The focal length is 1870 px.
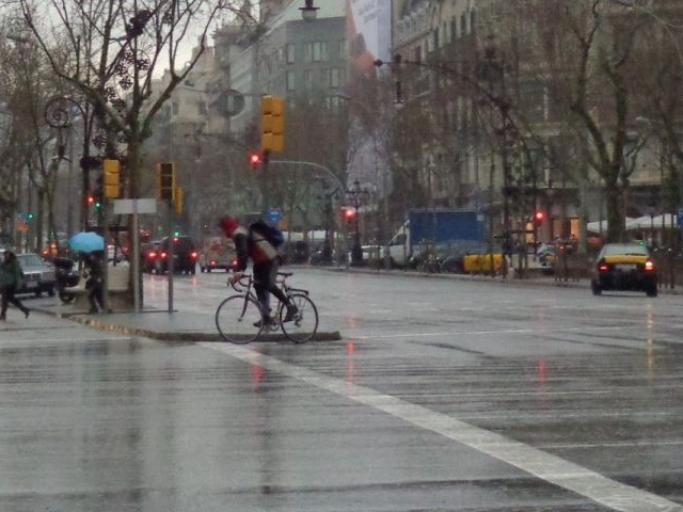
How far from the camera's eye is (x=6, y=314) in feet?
141

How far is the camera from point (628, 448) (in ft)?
40.5

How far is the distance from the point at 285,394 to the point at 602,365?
4.48 meters

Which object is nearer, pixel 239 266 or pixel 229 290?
pixel 239 266

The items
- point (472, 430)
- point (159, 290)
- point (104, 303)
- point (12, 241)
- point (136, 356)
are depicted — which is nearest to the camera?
point (472, 430)

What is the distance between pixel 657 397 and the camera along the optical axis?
52.2ft

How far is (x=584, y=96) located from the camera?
2482 inches

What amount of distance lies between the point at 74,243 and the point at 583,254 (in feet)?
79.8

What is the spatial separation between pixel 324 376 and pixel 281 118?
49.0 ft

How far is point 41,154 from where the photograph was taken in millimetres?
71928

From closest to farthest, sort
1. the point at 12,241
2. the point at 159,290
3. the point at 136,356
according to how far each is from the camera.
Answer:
1. the point at 136,356
2. the point at 159,290
3. the point at 12,241

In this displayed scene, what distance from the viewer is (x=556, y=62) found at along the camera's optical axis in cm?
6624

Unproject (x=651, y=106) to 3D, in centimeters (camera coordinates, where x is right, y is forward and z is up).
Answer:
(1141, 6876, 552)

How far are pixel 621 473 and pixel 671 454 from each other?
2.92ft

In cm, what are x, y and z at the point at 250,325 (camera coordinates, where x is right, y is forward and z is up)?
(-127, 2595, -97)

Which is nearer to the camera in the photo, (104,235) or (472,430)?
(472,430)

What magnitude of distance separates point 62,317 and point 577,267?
3460 cm

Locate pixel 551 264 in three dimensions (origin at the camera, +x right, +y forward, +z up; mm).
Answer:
(8702, 77494, -332)

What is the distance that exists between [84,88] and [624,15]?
97.0 ft

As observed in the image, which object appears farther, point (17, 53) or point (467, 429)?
point (17, 53)

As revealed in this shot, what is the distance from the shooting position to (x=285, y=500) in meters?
10.3

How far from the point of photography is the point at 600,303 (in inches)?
1704

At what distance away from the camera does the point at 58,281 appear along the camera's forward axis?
4964 centimetres
